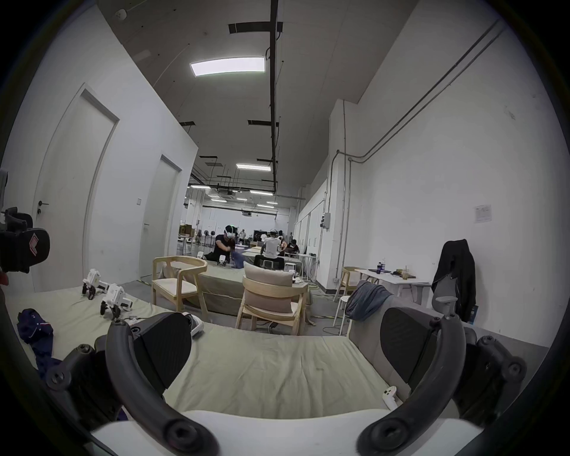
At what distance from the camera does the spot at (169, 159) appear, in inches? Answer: 102.9 in.
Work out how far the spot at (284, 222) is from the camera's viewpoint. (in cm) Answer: 796.7 cm.
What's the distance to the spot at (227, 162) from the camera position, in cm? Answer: 877.7 cm.
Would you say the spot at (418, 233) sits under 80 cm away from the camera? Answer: No.
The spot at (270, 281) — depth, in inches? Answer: 47.7 in.
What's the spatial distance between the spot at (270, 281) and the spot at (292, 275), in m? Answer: 0.169 m.
